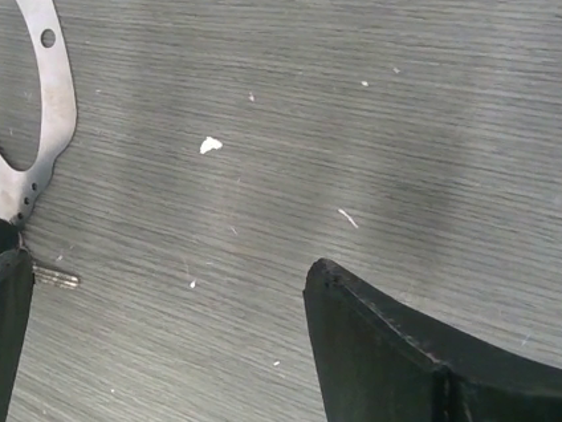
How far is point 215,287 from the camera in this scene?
25.3cm

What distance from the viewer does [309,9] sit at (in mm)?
222

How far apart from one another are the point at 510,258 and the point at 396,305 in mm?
115

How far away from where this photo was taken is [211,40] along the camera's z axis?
23.6cm

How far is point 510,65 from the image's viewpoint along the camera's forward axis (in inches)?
8.01

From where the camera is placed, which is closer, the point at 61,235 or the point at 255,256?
the point at 255,256

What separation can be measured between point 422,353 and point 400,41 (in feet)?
0.49

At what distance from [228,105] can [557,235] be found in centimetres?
12.7

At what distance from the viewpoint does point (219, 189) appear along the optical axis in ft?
0.81

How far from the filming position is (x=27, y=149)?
27.8cm

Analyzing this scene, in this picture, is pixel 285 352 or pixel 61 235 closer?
pixel 285 352

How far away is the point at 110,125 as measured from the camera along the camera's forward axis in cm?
25.9

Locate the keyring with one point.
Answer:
(43, 101)

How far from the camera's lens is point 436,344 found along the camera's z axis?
9.3 centimetres

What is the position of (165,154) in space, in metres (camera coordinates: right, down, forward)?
(-0.052, -0.025, 0.251)

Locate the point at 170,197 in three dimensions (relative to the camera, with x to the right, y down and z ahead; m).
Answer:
(-0.050, -0.006, 0.254)

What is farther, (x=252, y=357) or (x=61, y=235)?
(x=61, y=235)

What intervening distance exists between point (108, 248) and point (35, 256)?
49mm
